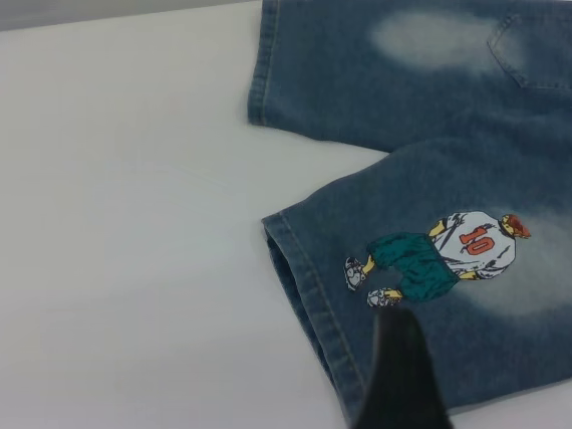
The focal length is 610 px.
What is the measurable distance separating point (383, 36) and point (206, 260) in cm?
32.1

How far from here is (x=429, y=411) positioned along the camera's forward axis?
86 millimetres

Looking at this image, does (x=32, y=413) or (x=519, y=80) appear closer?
(x=32, y=413)

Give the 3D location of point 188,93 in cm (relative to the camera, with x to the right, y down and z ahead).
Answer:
(-9.7, -12.0, 61.9)

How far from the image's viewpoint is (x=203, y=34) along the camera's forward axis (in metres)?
0.672

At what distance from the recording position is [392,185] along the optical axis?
0.528m

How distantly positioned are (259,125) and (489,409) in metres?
0.323

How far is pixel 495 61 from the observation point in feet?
2.074

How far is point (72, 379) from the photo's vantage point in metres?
0.448

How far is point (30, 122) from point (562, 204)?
49.1 centimetres

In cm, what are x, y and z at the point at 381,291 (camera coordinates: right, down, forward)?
(7.3, 5.9, 46.9)

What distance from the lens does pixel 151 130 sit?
589 millimetres

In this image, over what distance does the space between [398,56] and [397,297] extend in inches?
11.29

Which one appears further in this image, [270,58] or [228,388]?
[270,58]

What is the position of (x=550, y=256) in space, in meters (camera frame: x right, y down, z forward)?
(0.212, 0.034, 0.491)

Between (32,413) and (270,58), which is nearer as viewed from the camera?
(32,413)

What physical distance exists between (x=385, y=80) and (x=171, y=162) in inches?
8.98

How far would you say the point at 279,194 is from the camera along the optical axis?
0.542 m

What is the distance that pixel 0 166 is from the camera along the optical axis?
56.4 centimetres

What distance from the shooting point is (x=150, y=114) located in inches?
23.69

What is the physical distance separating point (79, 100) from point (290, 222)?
0.848 feet
